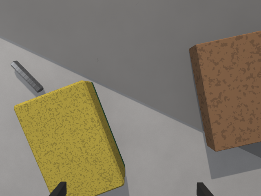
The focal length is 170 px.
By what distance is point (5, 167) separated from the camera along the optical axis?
19.2 centimetres

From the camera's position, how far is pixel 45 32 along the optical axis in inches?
7.13

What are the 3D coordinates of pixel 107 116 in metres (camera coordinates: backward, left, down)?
(-0.190, 0.026, 0.021)

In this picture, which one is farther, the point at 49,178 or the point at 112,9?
the point at 112,9

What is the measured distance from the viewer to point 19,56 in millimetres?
184

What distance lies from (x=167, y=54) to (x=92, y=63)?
83mm

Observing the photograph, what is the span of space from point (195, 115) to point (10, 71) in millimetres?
211

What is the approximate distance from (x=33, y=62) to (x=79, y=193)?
0.142 meters

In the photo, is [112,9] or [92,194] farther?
[112,9]

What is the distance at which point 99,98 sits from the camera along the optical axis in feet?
0.619

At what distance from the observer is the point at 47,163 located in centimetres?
15.4

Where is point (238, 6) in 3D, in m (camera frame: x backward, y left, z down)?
(-0.184, -0.118, -0.099)

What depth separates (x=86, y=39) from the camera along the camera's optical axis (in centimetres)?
18.2

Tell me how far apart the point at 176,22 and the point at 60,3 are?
12.6 cm

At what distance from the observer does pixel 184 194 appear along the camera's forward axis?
198 millimetres

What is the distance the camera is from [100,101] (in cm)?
18.9

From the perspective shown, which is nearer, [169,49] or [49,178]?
[49,178]
